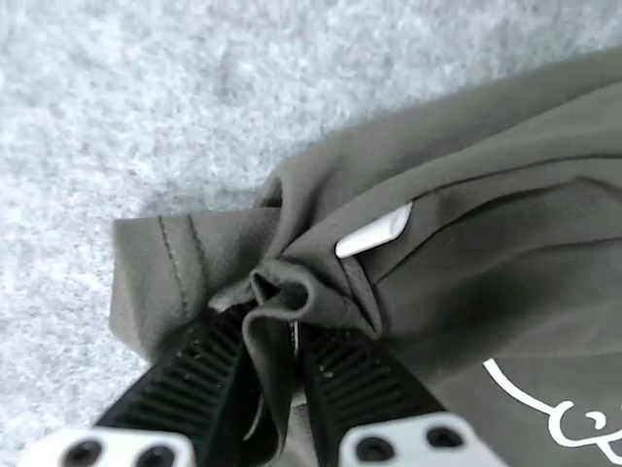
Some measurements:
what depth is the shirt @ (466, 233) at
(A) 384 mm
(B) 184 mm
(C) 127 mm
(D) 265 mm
C
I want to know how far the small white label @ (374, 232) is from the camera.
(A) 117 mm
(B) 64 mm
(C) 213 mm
A
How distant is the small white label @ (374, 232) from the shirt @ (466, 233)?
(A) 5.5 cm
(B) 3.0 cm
B
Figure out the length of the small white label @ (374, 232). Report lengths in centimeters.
2.2 cm
